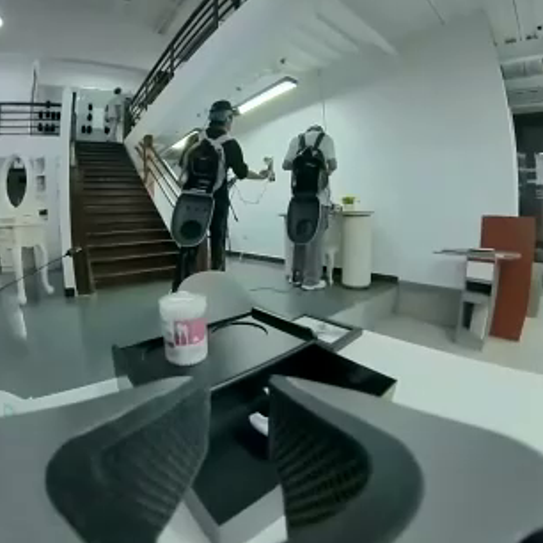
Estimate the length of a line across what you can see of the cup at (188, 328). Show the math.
Actual span ~ 5.2 cm
Endpoints: (162, 328), (206, 328)
Span in the image = 206 - 162 = 44 px
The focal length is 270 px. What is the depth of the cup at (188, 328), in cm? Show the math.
Depth = focal length * actual span / span in the image = 270 * 5.2 / 44 = 31.9 cm
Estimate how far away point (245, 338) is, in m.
0.37
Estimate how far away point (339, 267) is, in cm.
289.3
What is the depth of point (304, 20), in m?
1.91
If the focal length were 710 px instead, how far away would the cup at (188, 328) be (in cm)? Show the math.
Depth = focal length * actual span / span in the image = 710 * 5.2 / 44 = 83.9 cm
